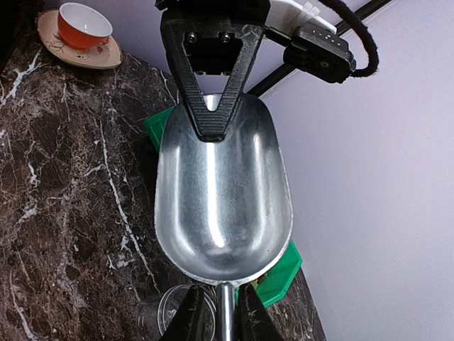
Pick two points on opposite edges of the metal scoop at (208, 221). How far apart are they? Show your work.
Actual span: about 7.0 cm
Edge pixels: (156, 230), (292, 209)
Span in pixels = sqrt((292 - 156)^2 + (230 - 209)^2) = 138 px
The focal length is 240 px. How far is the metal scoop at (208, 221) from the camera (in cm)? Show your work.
Distance = focal length * actual span / span in pixels = 240 * 7.0 / 138 = 12.2 cm
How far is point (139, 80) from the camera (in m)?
0.499
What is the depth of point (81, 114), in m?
0.328
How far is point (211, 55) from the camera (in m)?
0.151
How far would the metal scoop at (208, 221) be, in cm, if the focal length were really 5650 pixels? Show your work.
Distance = focal length * actual span / span in pixels = 5650 * 7.0 / 138 = 286.6 cm
